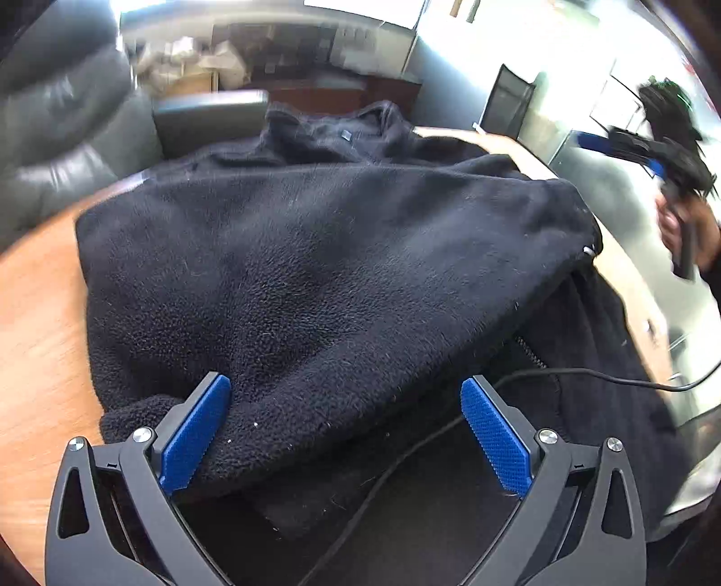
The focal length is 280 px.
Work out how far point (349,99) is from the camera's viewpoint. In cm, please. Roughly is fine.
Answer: 111
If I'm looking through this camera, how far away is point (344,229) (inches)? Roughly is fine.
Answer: 6
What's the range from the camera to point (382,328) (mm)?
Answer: 121
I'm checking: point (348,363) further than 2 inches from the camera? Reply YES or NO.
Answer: YES
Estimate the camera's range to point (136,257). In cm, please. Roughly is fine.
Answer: 13
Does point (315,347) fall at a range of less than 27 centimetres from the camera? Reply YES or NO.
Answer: YES
